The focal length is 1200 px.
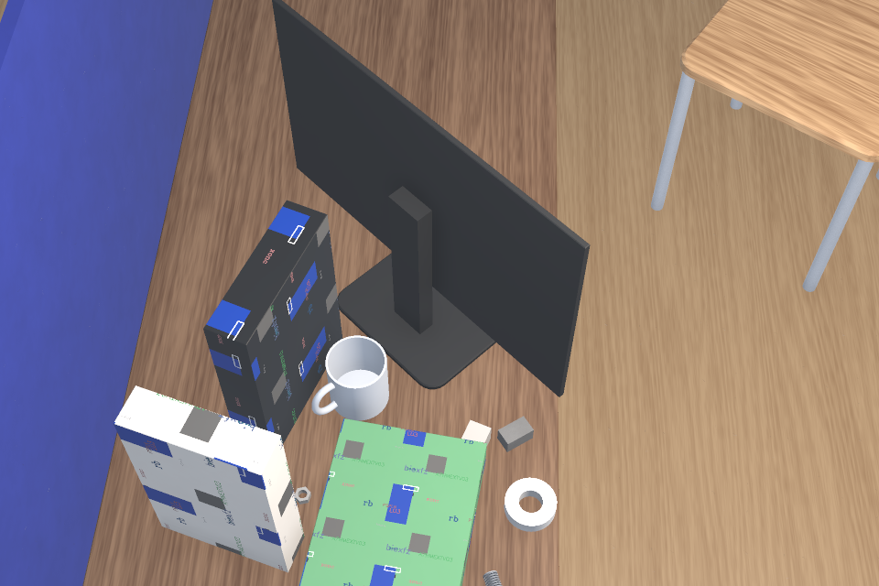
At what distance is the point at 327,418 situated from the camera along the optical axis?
168.0cm

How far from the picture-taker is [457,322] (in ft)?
5.76

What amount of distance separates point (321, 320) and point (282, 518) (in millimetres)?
297

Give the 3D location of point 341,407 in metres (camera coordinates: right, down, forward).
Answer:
(-0.136, 0.159, 1.662)

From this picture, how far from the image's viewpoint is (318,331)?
1632 millimetres

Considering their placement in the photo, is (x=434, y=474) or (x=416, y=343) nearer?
(x=434, y=474)

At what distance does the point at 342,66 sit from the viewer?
1.48 m

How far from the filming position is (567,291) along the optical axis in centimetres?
139.2

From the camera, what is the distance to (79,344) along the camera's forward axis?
171.3 centimetres

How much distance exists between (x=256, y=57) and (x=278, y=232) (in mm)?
678

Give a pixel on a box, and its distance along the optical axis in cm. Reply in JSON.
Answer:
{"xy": [213, 477], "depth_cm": 137.2}

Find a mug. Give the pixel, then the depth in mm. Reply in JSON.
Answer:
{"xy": [355, 370], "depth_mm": 1719}

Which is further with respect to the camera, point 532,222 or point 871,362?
point 871,362

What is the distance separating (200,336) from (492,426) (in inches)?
17.58

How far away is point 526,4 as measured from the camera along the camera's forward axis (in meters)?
2.15

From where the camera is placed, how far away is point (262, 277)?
1451 millimetres

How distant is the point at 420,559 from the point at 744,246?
143.3 centimetres

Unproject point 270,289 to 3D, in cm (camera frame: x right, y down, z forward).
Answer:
(-20.2, -0.4, 144.1)

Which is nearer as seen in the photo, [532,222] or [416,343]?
[532,222]
